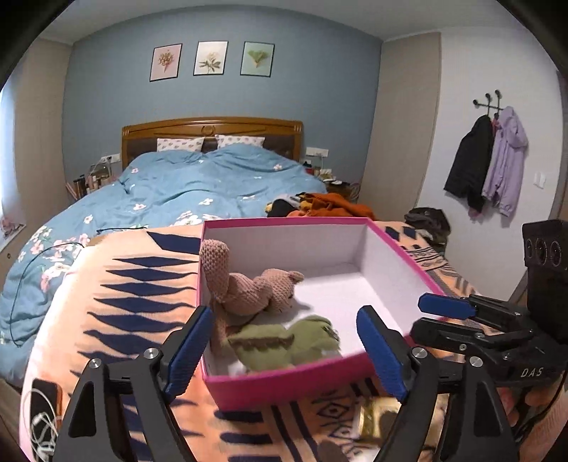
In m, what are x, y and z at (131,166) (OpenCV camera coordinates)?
(-1.223, -0.671, 1.328)

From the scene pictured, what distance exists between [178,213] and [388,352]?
0.83 meters

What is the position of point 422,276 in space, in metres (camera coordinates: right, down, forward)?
(0.196, 0.036, 0.269)

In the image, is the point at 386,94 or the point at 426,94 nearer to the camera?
the point at 426,94

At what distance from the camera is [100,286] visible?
0.966 ft

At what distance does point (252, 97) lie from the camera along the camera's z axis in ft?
5.44

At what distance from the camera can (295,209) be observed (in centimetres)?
76.1

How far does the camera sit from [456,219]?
4.193 feet

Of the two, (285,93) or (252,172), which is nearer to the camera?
(252,172)

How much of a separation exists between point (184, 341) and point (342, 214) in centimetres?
71.8

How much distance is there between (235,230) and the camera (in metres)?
0.33

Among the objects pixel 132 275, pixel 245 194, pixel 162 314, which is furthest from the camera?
pixel 245 194

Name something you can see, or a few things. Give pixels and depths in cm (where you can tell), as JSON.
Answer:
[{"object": "pink knitted teddy bear", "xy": [256, 289], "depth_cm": 26.4}, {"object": "pink-rimmed white box", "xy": [400, 255], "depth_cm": 31.3}, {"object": "gold-coloured packet", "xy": [376, 419], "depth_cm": 17.1}, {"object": "green plush toy", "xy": [284, 343], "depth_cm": 22.2}, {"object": "blue-quilted bed", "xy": [199, 189]}, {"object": "orange patterned blanket", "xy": [134, 302], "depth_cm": 28.5}]

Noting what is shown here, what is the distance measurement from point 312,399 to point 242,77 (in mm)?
2240

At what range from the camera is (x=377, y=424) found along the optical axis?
165mm

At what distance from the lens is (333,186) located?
6.487 ft

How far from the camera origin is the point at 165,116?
1526 millimetres

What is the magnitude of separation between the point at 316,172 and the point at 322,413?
7.295 ft
